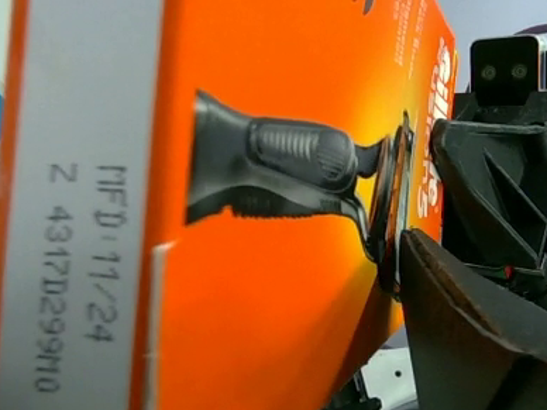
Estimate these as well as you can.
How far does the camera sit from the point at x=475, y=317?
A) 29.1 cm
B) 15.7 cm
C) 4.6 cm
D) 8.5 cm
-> D)
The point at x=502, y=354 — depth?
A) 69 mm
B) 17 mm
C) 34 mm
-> A)
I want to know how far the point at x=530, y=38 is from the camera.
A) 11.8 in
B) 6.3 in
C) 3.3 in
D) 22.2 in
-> A)
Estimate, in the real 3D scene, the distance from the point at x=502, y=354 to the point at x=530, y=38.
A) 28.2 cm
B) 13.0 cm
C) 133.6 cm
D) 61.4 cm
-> A)
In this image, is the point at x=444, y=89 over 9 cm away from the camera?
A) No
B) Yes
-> B)
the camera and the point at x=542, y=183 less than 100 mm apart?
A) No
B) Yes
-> A)
